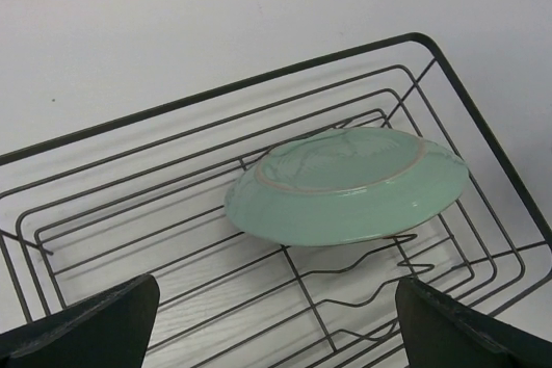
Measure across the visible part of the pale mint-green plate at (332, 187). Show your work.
Physical span ≈ 18.5 cm
Opposite edges: (226, 199), (466, 172)
Span in the image = √((466 − 226)² + (199 − 172)²) = 242 px
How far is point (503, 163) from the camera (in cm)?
36.6
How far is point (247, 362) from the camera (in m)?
0.366
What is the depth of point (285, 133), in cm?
43.8
